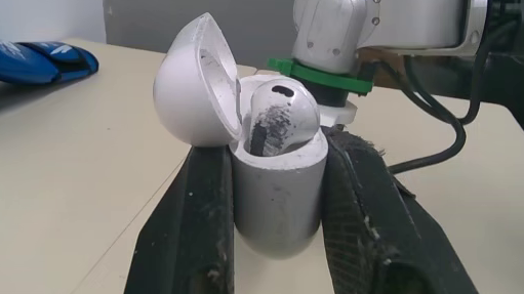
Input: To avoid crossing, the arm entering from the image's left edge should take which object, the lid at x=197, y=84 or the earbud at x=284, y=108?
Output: The lid.
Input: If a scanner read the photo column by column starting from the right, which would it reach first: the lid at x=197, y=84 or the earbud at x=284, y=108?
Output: The earbud.
